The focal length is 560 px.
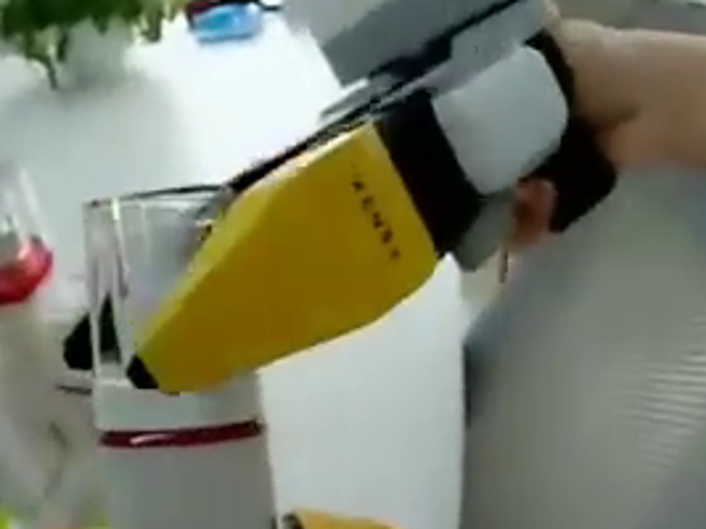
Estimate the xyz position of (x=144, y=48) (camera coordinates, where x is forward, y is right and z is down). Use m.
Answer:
(1.154, -0.457, -0.501)

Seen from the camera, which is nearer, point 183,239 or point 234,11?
point 183,239

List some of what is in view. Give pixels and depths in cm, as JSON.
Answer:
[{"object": "red-collared bottle", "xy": [3, 236], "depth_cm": 19.3}]

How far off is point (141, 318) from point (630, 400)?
0.30 meters

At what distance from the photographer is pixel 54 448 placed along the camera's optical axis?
22.0 cm

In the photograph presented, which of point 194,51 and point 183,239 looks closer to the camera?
point 183,239

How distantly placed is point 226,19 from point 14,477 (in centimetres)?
113.0

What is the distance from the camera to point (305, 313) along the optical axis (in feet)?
0.27

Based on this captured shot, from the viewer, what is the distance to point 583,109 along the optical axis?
171 millimetres

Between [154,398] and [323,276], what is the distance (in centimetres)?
3.2

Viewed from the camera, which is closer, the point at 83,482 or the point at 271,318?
the point at 271,318

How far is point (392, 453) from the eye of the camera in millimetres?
285

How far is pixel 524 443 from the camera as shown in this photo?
28.5 cm

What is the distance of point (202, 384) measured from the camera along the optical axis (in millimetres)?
76

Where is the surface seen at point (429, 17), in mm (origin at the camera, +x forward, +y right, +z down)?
(155, 26, -72)

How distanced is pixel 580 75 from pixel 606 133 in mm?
23

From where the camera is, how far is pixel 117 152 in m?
0.63

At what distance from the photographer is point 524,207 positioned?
15.3 cm
